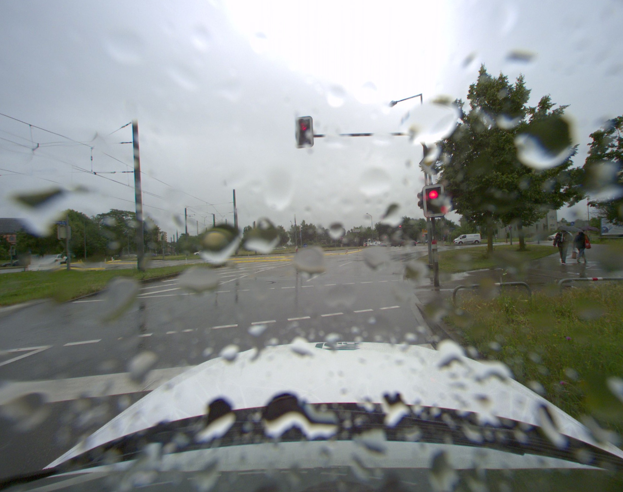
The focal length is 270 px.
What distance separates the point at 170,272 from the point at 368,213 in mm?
35883

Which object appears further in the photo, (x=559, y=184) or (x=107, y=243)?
(x=107, y=243)

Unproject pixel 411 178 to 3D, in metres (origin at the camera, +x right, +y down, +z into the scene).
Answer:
(3.37, -2.22, 8.54)

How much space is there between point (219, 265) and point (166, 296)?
9.37 m

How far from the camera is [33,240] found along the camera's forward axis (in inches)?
2229

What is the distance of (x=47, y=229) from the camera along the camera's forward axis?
57.2m

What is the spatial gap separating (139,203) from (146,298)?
365 inches

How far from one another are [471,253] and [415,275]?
1362 centimetres

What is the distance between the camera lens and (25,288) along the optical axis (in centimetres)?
1251

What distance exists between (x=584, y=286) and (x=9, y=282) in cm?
2396

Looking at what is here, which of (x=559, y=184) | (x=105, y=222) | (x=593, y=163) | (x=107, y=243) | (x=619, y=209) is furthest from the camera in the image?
(x=105, y=222)

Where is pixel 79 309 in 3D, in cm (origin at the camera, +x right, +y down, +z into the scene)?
(-686, 187, 861)

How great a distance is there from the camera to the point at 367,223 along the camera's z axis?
44653 mm

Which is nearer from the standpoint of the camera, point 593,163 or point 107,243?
point 593,163

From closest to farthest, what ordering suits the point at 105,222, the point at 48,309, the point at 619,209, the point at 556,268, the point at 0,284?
the point at 48,309 < the point at 556,268 < the point at 0,284 < the point at 619,209 < the point at 105,222

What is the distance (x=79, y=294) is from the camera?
867 centimetres

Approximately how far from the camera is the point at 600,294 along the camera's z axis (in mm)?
4411

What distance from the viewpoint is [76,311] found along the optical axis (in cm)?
856

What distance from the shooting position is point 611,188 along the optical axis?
31092 millimetres

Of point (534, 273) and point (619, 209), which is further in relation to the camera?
point (619, 209)

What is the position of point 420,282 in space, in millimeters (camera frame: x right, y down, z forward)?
(3865, 1249, 9027)

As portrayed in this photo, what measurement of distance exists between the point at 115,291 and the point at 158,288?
137cm

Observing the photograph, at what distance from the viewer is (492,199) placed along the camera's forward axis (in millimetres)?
16526
